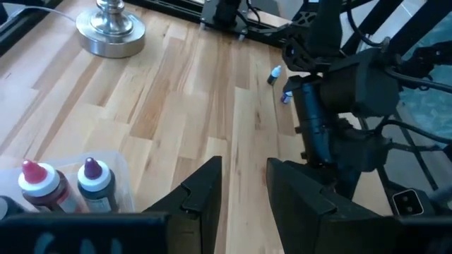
Tell me how to nudge the arm so it's aiming right at the red-liquid bottle seen at (47, 191). No need to be exact.
Answer:
About 18 cm to the left and 7 cm down.
In the direction the gripper is pointing, how far off is the red-liquid bottle seen at (47, 191)? No need to be exact.
Answer:
Estimated 8 cm.
